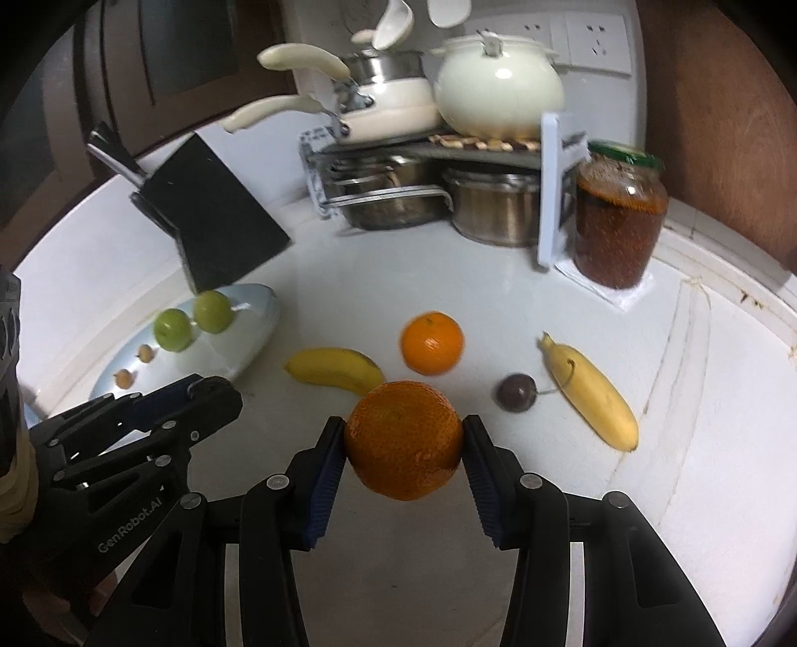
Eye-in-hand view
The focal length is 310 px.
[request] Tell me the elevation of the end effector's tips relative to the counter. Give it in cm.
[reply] 6.5 centimeters
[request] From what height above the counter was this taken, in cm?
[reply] 18.0 centimeters
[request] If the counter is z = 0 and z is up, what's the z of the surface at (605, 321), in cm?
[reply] 0.0 centimeters
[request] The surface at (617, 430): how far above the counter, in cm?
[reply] 1.8 centimeters
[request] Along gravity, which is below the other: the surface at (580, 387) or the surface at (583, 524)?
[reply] the surface at (580, 387)
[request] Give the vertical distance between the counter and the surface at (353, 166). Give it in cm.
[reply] 10.4 centimeters
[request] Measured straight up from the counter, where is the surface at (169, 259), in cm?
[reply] 6.4 centimeters
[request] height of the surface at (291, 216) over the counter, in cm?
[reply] 2.4 centimeters
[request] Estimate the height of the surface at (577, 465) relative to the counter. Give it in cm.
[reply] 0.0 centimeters
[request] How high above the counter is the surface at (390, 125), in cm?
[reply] 15.5 centimeters
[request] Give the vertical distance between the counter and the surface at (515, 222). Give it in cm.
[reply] 3.6 centimeters
